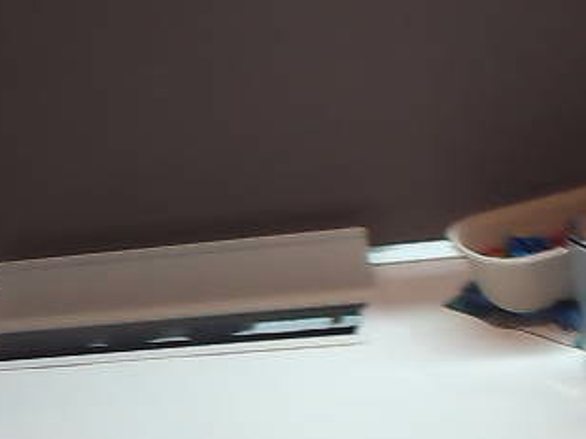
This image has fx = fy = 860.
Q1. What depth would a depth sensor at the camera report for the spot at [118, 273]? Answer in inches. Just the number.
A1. 31.9

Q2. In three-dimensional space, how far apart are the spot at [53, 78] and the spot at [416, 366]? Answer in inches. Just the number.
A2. 16.6

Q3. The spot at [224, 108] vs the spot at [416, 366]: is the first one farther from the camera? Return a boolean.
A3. True

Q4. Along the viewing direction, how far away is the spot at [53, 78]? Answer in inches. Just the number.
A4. 31.3

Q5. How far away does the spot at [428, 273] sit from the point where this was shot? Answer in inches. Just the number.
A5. 29.6

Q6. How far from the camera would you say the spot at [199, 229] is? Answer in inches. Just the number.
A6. 32.2

